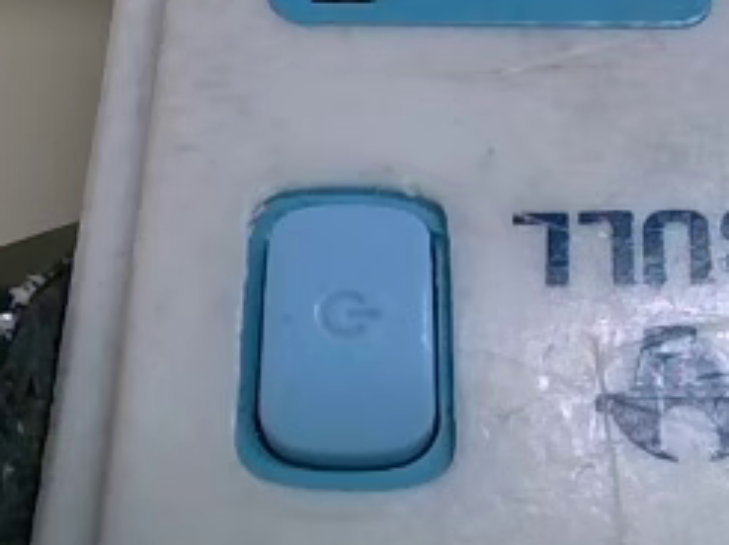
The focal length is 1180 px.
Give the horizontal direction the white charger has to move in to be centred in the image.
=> Left.
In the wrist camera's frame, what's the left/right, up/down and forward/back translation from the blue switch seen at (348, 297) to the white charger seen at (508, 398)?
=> Right by 10 millimeters / down by 6 millimeters / back by 3 millimeters.
